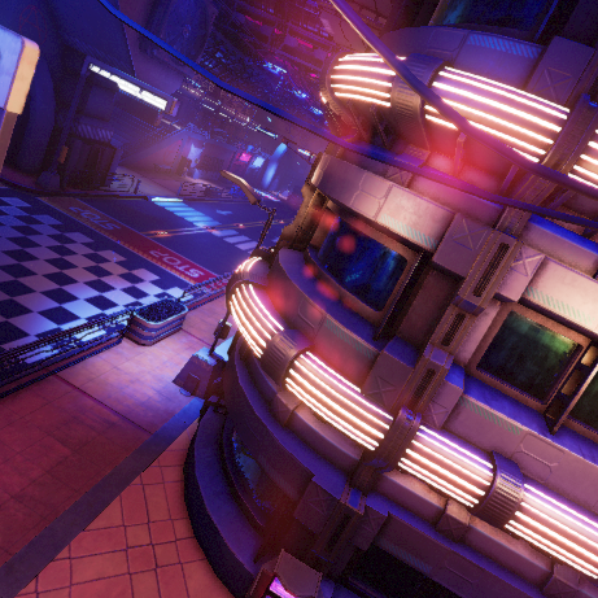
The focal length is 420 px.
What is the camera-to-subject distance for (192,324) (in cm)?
1625

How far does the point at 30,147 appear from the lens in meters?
22.9

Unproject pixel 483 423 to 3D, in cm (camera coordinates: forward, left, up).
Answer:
(628, -279, -184)

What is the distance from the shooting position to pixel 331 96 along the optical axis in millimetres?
7261

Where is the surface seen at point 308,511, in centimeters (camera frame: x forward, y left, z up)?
(702, -18, -336)

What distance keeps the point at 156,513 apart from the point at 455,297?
7253mm

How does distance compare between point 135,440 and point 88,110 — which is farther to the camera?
point 88,110

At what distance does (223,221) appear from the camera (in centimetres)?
3456

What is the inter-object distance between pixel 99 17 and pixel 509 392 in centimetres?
2438

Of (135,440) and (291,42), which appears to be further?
(291,42)

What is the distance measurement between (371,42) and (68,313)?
13.9 metres

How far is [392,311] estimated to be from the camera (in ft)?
20.9

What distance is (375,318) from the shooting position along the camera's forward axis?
6.88m

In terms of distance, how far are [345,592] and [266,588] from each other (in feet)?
6.28

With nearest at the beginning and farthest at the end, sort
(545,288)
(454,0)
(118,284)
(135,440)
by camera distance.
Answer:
1. (545,288)
2. (454,0)
3. (135,440)
4. (118,284)

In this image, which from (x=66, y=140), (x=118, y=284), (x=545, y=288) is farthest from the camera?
(x=66, y=140)

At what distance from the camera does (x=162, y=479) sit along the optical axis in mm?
9622

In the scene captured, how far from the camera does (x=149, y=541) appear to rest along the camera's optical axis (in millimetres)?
8325

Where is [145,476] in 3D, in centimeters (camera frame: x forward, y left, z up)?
(951, 321, -371)

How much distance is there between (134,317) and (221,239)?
55.1 ft

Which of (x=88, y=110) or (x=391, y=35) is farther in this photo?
(x=88, y=110)

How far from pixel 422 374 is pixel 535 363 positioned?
2.12 m

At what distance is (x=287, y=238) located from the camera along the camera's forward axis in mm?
10241
